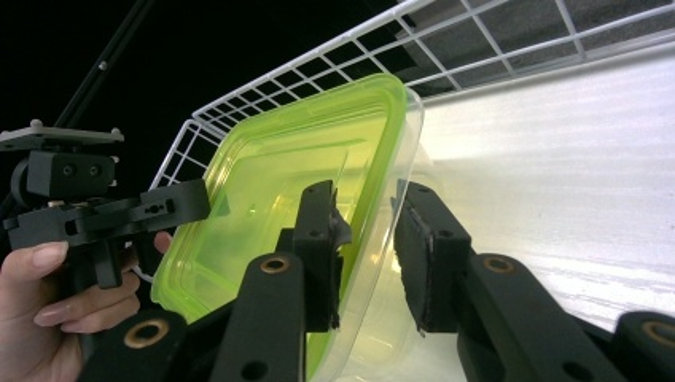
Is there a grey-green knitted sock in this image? no
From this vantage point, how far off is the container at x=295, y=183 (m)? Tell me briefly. From the lens, the container at x=295, y=183 is about 0.183 metres away.
